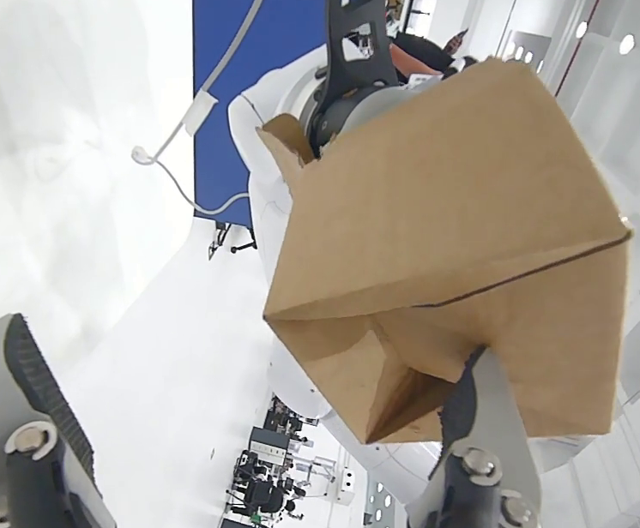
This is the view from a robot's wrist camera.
Prompt: Point (28, 367) is how far from the camera?
Response: 0.086 m

Prompt: How far do you reckon point (620, 171) is from point (28, 367)?
Response: 6.319 m

Prompt: Find which of point (620, 171) and point (504, 393) lies farther from the camera.
Response: Point (620, 171)

